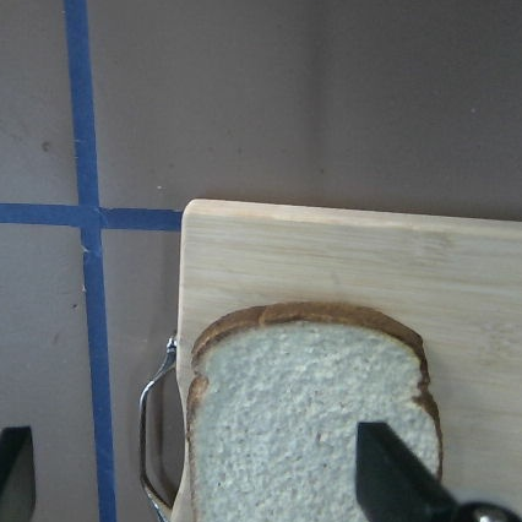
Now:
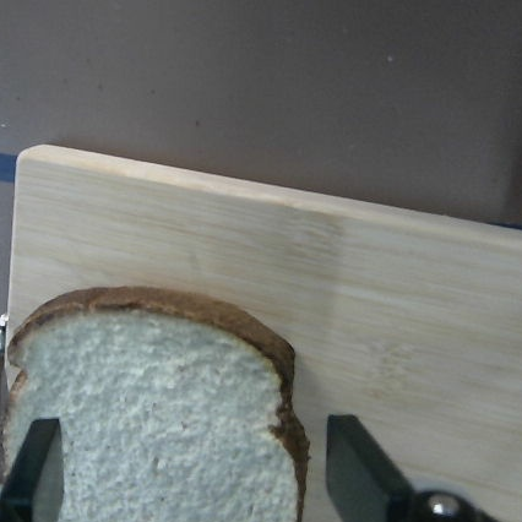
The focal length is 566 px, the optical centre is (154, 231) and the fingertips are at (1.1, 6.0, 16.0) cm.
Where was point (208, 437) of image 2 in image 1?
[362, 411]
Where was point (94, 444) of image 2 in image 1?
[266, 428]
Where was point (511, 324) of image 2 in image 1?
out of view
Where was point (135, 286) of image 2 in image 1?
[288, 302]
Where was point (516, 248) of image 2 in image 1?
out of view
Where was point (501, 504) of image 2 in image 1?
out of view
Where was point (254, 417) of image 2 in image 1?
[399, 392]
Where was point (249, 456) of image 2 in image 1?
[396, 422]
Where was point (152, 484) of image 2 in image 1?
[316, 454]
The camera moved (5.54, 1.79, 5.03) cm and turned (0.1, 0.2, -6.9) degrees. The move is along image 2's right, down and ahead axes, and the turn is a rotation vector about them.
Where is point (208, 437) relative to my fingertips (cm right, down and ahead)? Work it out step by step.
Same point in image 1: (362, 411)
Lens distortion: small
Without the rotation = (362, 411) rotated by (-0.1, -0.2, 6.9) degrees = (337, 435)
Disparity in x = 337 - 208 = 129 px
Pixels from centre = 337 - 154 = 183 px
Depth = (focal length * move right - pixels from centre * move ahead) / disparity = (566 * 5.54 - 183 * 5.03) / 129 = (3135.64 - 920.49) / 129 = 2215.15 / 129 = 17.2 cm
Right of the camera = (x - centre x) * depth / focal length = (208 - 154) * 17.2 / 566 = 1.6 cm
Down from the camera = (y - centre y) * depth / focal length = (437 - 231) * 17.2 / 566 = 6.3 cm
Offset = (right, down, depth) - fingertips = (1.6, 6.3, 17.2) - (1.1, 6.0, 16.0) = (0.5, 0.3, 1.2) cm
Is that point where the fingertips would close? maybe
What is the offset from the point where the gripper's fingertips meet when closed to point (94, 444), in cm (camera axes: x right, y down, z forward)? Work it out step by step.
Same point in image 1: (266, 428)
Lens distortion: small
Without the rotation = (266, 428) rotated by (-0.1, -0.2, 6.9) degrees = (239, 441)
Disparity in x = 239 - 94 = 145 px
Pixels from centre = 239 - 154 = 85 px
Depth = (focal length * move right - pixels from centre * move ahead) / disparity = (566 * 5.54 - 85 * 5.03) / 145 = (3135.64 - 427.55) / 145 = 2708.09 / 145 = 18.7 cm
Right of the camera = (x - centre x) * depth / focal length = (94 - 154) * 18.7 / 566 = -2.0 cm
Down from the camera = (y - centre y) * depth / focal length = (444 - 231) * 18.7 / 566 = 7.0 cm
Offset = (right, down, depth) - fingertips = (-2.0, 7.0, 18.7) - (1.1, 6.0, 16.0) = (-3.1, 1.0, 2.7) cm
Is that point where the fingertips would close? no
